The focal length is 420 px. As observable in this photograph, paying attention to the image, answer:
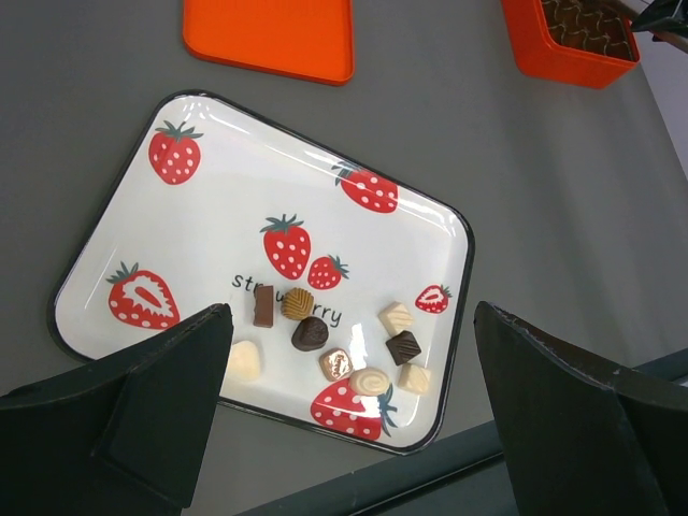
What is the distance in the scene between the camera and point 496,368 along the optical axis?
0.414ft

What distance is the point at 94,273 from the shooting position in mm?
339

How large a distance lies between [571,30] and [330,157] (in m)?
0.433

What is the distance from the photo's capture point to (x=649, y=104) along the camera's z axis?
69.7 cm

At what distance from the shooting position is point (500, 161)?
0.538 metres

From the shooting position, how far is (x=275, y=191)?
41.5 centimetres

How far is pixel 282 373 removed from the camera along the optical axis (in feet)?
1.224

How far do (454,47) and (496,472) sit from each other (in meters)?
0.521

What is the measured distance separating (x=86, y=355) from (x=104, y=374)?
28.7 cm

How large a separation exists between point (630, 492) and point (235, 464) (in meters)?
0.341

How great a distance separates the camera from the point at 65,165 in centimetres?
35.5

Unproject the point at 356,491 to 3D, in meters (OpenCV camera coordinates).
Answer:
(0.006, 0.215, 0.385)

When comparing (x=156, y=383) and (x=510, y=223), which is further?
(x=510, y=223)

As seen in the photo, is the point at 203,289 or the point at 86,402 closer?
the point at 86,402

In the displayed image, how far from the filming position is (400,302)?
43.3 cm

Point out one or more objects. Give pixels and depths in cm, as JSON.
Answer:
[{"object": "glossy tray", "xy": [215, 215], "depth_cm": 38.8}]

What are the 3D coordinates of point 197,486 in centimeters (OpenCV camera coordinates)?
(-12.2, 18.3, 33.4)

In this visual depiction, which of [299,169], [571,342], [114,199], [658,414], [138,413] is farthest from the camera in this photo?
[571,342]
